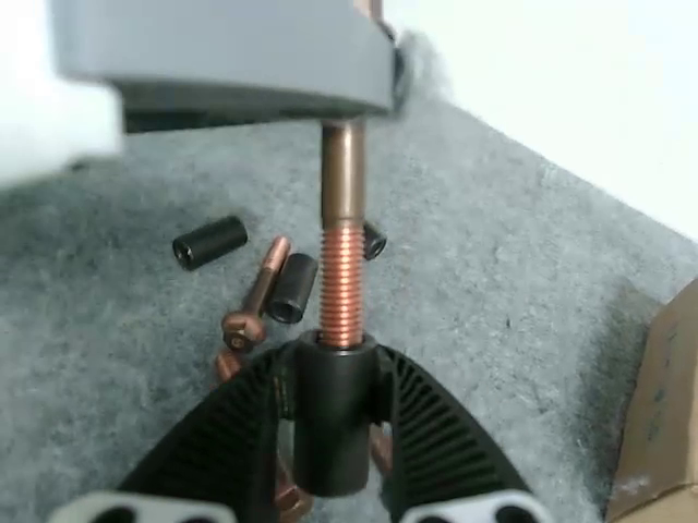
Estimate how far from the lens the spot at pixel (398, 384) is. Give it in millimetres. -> 110 mm
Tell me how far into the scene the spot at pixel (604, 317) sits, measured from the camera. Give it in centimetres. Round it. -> 31 cm
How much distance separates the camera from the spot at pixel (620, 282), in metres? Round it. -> 0.34 m
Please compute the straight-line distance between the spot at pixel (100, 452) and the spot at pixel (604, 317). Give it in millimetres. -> 279 mm
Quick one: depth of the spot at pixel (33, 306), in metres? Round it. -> 0.21 m
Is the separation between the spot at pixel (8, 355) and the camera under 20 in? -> yes
